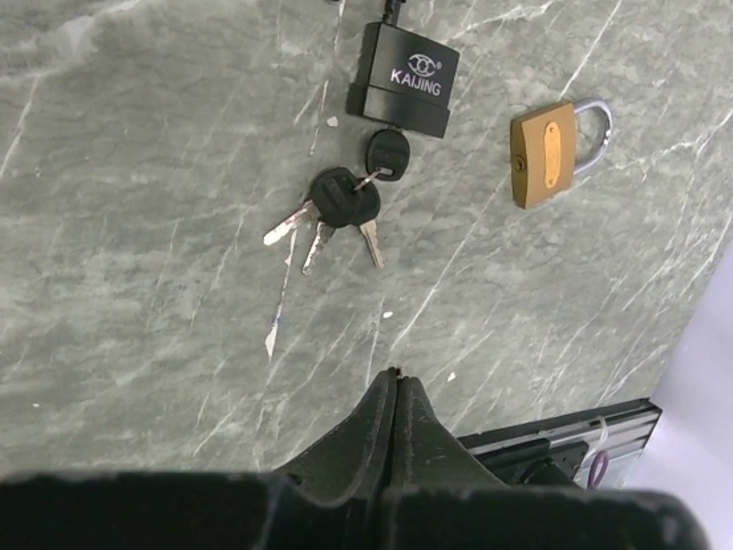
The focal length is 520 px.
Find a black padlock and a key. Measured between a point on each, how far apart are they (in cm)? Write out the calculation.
Black padlock: pixel (400, 89), depth ≈ 27.8 cm
Key: pixel (388, 152), depth ≈ 29.9 cm
Difference in the image plane ≈ 2.8 cm
Depth difference = 29.9 - 27.8 = 2.1 cm
Distance = √(difference in the image plane² + depth difference²) = √(2.8² + 2.1²) = 3.5 cm
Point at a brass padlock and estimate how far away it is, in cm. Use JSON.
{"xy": [545, 136], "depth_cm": 36.9}
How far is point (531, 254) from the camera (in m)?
0.45
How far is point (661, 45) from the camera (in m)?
0.42
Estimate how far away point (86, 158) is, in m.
0.23
